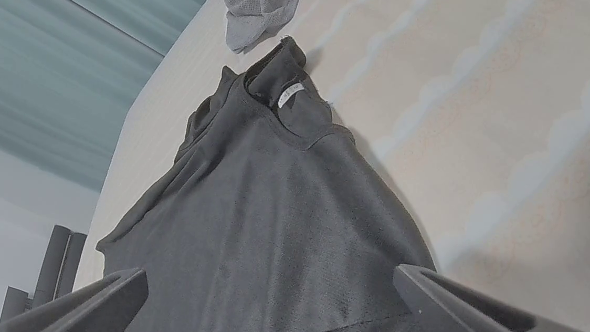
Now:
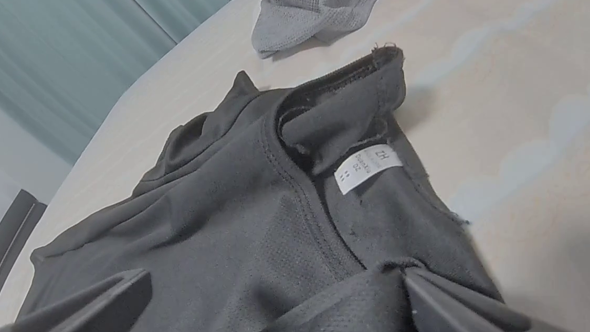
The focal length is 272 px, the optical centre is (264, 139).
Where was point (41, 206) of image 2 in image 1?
[77, 235]
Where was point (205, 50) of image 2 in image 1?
[194, 56]
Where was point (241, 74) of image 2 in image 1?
[225, 68]
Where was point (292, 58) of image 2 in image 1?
[254, 49]
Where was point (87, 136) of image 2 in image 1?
[103, 161]
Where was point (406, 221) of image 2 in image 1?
[306, 110]
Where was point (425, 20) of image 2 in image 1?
[322, 7]
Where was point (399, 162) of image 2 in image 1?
[304, 88]
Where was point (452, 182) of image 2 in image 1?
[326, 89]
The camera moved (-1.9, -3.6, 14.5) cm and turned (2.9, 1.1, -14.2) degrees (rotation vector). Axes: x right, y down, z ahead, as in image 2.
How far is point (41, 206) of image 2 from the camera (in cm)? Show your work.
Same point in image 1: (77, 235)
Lens distortion: too large to triangulate
Depth by eye ~ 178.7 cm
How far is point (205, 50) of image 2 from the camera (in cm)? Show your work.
Same point in image 1: (194, 56)
Lens distortion: small
With the camera's turn undone = (194, 56) rotated by (-2.9, -1.1, 14.2) degrees = (210, 55)
Disparity in x = 210 - 205 = 5 px, too small to triangulate
Depth by eye ~ 59.9 cm
